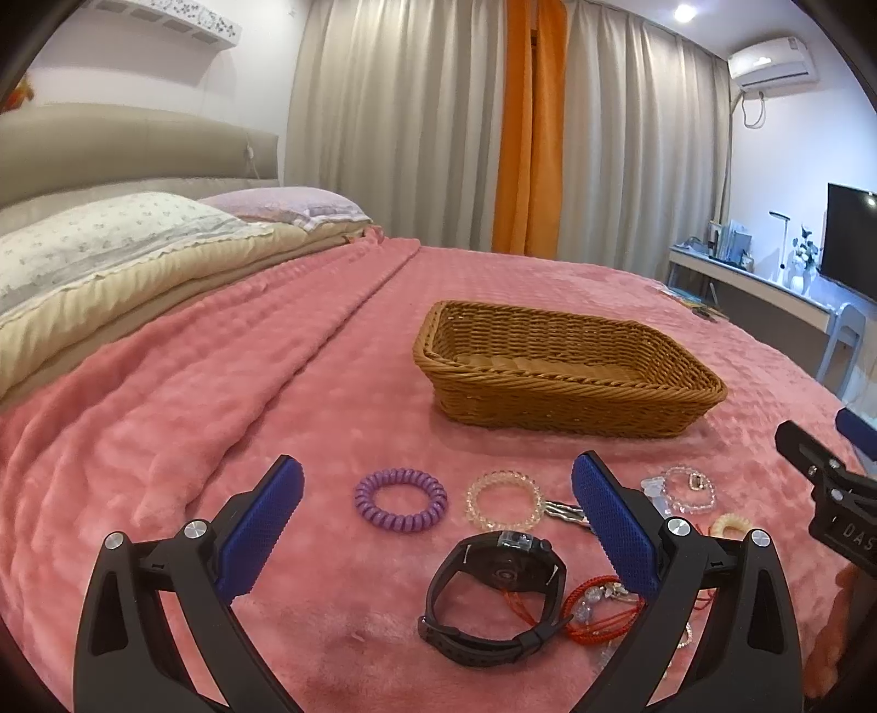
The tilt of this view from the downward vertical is 66 deg.
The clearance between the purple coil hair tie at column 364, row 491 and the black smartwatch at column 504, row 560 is 1.3 in.
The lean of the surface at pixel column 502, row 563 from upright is 10 deg.
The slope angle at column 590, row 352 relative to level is 59 deg.
